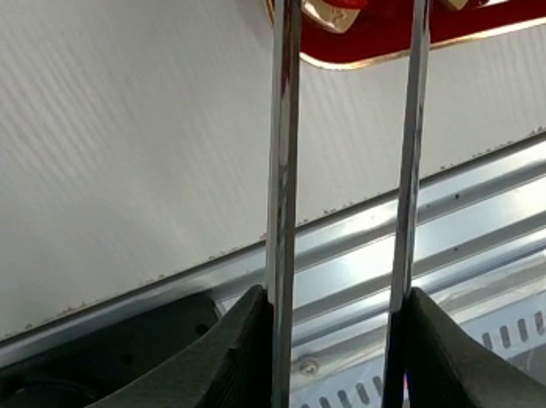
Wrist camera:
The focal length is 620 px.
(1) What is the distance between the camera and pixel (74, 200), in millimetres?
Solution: Estimated at 283 millimetres.
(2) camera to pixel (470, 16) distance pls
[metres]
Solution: Estimated at 0.252 metres.
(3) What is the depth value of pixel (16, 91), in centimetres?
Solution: Depth: 26.1 centimetres.
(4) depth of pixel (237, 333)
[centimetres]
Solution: Approximately 11.3 centimetres.
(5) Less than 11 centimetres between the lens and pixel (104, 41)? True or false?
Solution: False
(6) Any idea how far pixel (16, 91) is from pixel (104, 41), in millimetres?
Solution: My estimate is 41 millimetres.
